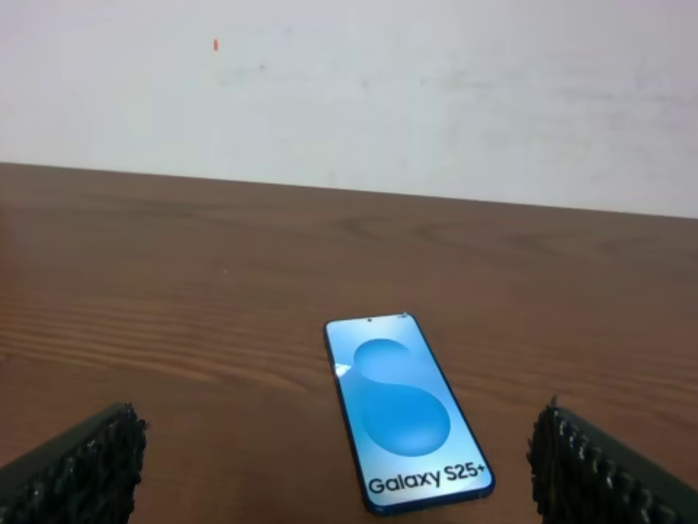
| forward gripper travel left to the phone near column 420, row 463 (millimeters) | 121 |
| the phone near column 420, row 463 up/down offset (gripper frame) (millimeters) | 149 down |
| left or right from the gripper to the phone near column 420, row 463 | right |
